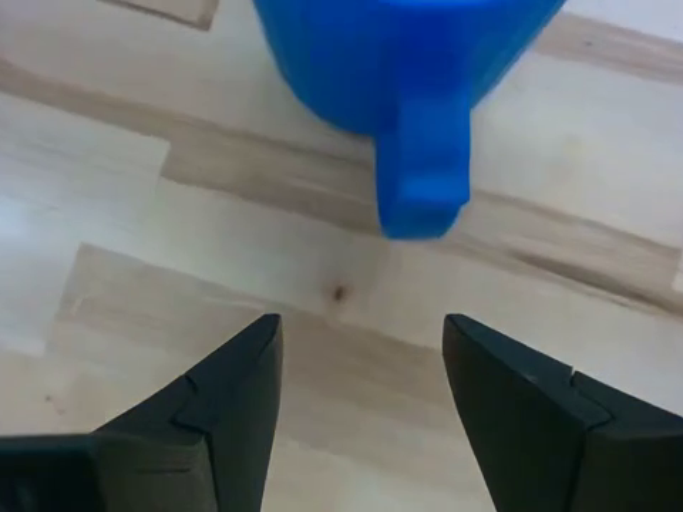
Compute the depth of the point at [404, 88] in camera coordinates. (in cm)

8.8

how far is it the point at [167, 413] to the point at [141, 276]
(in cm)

11.4

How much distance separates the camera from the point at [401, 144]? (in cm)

8.8

